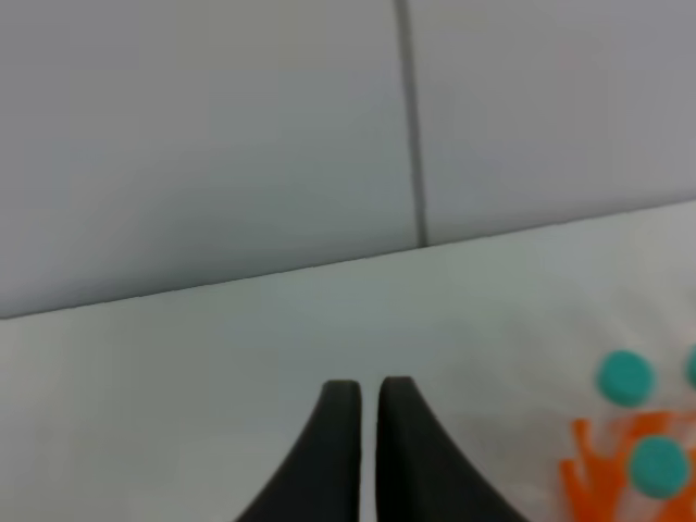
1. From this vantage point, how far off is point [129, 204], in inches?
17.2 in
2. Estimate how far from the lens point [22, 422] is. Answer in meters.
0.411 m
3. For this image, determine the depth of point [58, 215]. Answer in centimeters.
43.5 cm
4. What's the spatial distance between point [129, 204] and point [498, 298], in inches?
10.0 in
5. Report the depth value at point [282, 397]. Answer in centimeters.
40.7 cm
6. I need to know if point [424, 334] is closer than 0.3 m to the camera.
no
